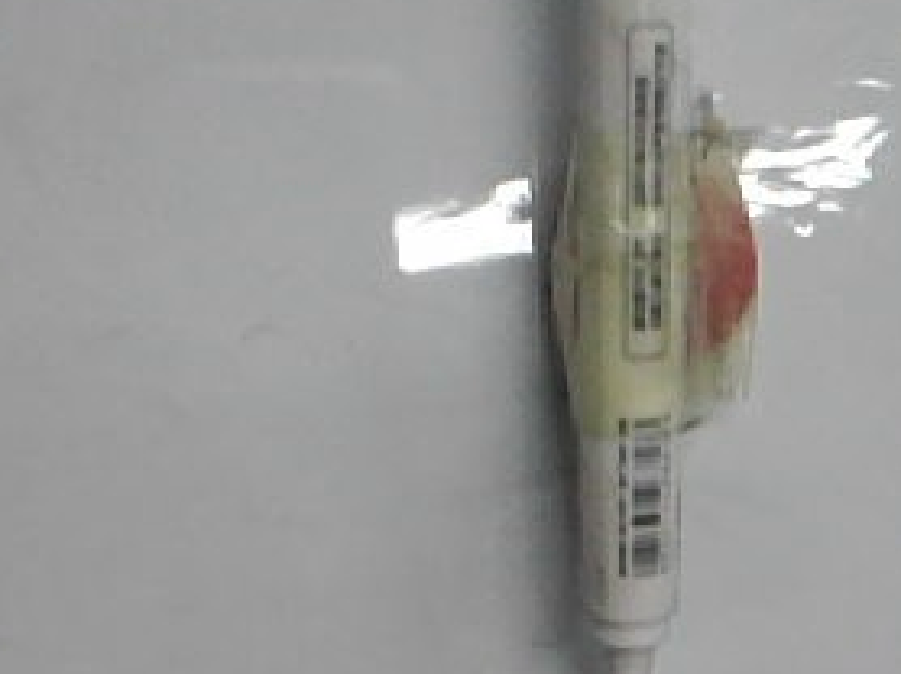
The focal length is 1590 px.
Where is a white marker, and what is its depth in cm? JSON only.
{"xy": [620, 260], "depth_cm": 20.7}
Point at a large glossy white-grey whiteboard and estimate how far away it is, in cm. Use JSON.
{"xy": [30, 500], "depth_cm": 23.0}
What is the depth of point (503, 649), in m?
0.249
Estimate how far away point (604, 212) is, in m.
0.206
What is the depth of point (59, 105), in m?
0.214
